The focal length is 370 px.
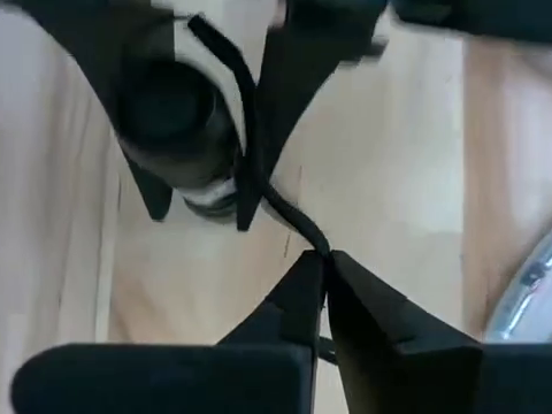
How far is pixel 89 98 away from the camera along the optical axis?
0.650 feet

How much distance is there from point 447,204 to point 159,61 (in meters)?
0.167

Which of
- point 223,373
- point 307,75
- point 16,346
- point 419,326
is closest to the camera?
point 223,373

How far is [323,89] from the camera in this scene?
206 millimetres

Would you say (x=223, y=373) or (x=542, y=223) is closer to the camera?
(x=223, y=373)

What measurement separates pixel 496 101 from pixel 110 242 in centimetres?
22.6

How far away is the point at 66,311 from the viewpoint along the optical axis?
0.186m

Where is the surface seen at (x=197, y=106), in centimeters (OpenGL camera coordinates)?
(-1.9, 2.4, -9.2)

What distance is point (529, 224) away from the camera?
0.666 feet

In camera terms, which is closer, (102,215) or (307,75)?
(307,75)

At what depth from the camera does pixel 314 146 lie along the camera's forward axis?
0.202 metres

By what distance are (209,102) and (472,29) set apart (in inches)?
2.56

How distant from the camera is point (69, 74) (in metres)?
0.200

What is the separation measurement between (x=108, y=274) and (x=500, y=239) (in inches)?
8.21

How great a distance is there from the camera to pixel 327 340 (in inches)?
7.48

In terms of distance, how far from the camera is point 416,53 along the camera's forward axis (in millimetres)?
212

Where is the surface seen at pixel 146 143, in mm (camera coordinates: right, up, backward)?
(-31, 15, -91)
